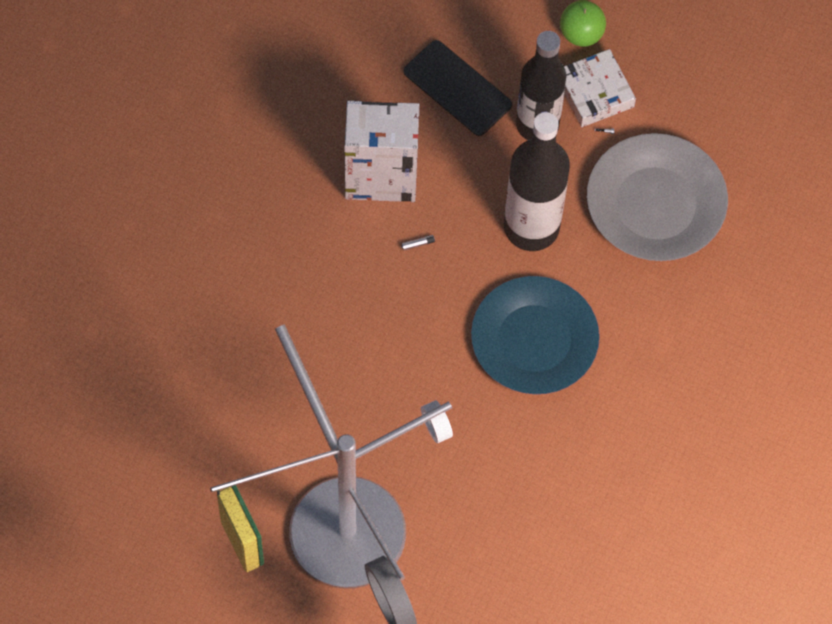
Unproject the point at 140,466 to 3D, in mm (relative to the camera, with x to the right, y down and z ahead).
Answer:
(-356, 200, 3375)

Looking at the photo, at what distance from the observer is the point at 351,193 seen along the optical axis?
3.51m

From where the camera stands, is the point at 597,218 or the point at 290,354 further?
the point at 597,218

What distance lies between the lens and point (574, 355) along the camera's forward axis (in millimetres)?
3437

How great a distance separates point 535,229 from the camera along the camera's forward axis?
3.44 metres

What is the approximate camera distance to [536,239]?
11.383 feet

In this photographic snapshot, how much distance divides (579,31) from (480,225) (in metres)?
0.31

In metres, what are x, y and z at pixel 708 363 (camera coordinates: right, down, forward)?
(0.385, 0.068, 3.446)

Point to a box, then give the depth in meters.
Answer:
(381, 150), 3.392 meters

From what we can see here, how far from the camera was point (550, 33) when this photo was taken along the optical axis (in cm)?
337.3

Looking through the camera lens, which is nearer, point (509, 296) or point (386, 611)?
point (386, 611)

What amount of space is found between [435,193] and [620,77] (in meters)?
0.30

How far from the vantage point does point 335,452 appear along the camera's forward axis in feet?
9.98

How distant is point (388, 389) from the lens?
134.77 inches

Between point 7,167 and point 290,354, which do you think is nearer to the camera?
point 290,354

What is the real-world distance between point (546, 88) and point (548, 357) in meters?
0.35

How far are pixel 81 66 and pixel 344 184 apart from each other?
40.5 centimetres

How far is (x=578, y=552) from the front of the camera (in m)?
3.34
